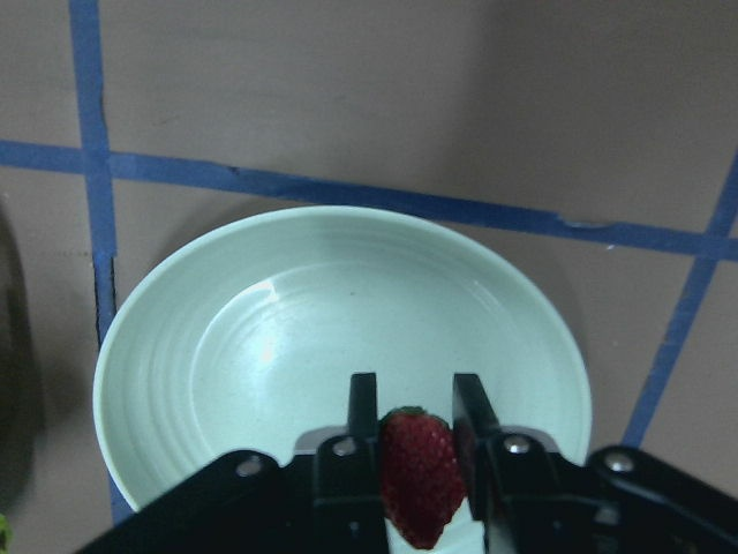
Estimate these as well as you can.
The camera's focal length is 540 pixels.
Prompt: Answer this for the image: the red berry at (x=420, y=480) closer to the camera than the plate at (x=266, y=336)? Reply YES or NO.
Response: YES

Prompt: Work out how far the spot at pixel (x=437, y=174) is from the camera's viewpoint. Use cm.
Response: 20.1

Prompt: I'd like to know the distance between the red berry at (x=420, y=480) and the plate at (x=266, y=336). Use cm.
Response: 10.5

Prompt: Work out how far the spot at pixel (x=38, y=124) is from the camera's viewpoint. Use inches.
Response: 7.6

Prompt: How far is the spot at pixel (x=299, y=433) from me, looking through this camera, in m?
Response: 0.243

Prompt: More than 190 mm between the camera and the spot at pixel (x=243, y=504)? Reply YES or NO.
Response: NO

